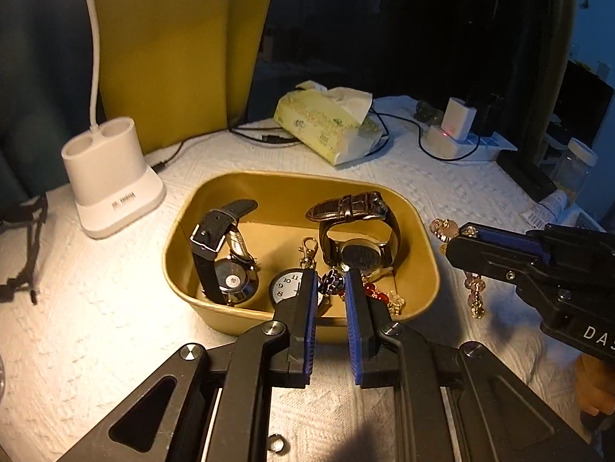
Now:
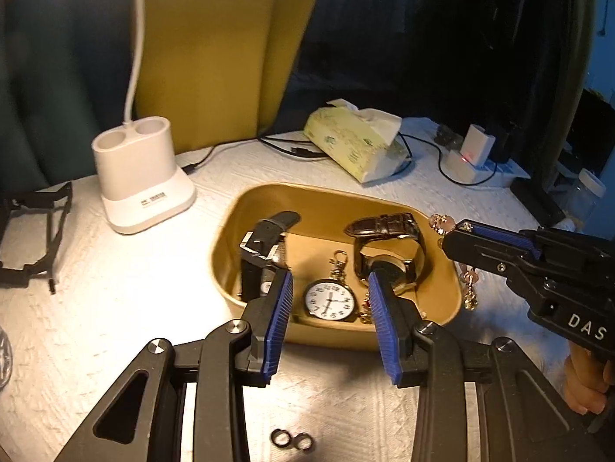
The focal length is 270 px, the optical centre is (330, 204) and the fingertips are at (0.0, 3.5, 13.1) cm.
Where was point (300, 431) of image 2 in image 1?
[273, 432]
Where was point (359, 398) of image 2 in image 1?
[334, 395]
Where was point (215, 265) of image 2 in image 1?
[170, 261]
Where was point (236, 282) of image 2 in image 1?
[197, 278]
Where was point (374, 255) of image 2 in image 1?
[346, 239]
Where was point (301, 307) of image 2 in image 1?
[267, 300]
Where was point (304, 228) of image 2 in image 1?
[272, 217]
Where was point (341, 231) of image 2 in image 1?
[303, 216]
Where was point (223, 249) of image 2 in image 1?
[182, 245]
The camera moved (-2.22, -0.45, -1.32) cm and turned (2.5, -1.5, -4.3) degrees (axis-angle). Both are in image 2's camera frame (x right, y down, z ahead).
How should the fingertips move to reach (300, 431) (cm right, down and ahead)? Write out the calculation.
Match in image 1: (273, 432)
Lens distortion: too large to triangulate
Depth ≈ 12.0 cm
Right of the camera ≈ -1.8 cm
Down from the camera ≈ 13.8 cm
From the fingertips = (right, down, depth) − fingertips = (-1.8, 13.8, 12.0) − (0.0, 3.5, 13.1) = (-1.8, 10.3, -1.1) cm
Between the fingers? no
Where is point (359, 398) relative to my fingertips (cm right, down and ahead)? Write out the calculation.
Match in image 1: (334, 395)
Lens distortion: too large to triangulate
Depth ≈ 14.4 cm
Right of the camera ≈ 1.9 cm
Down from the camera ≈ 12.8 cm
From the fingertips = (right, down, depth) − fingertips = (1.9, 12.8, 14.4) − (0.0, 3.5, 13.1) = (1.9, 9.3, 1.3) cm
Between the fingers? no
